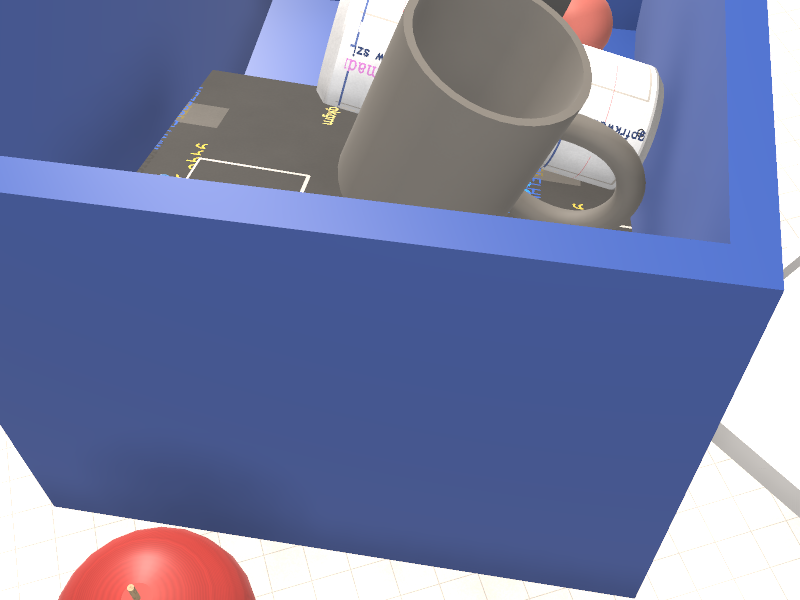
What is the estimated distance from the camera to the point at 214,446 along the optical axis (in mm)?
390

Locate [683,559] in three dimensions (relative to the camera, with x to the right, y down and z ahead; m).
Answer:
(0.123, 0.113, 0.450)

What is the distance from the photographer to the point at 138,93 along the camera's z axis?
0.469m

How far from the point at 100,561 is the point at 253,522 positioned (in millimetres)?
77

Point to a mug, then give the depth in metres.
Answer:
(467,141), 0.324 metres

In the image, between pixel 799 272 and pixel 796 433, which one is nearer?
pixel 796 433

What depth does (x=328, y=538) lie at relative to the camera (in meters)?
0.444

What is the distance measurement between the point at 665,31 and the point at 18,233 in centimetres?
31.8

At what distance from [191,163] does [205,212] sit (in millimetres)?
145

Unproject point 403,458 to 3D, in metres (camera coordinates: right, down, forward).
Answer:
(0.001, 0.057, 0.372)

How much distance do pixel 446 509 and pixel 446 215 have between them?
16.0cm

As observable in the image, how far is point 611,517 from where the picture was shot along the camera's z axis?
0.381 meters

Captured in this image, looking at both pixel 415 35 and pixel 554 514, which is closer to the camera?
pixel 415 35

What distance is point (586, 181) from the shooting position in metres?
0.431

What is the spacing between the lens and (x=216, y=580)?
382 millimetres

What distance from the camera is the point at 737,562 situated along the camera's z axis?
0.449 metres

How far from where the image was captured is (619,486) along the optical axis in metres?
0.361

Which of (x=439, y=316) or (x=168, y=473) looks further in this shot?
(x=168, y=473)
